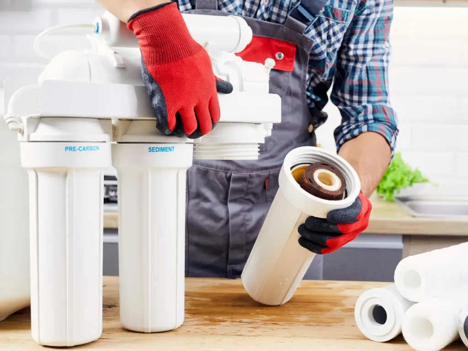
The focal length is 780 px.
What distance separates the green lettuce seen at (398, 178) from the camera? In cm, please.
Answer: 245.6 cm, roughly.
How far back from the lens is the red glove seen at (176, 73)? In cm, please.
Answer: Roughly 104.9 cm.
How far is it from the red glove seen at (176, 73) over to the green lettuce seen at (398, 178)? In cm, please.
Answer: Close to 153.3 cm.
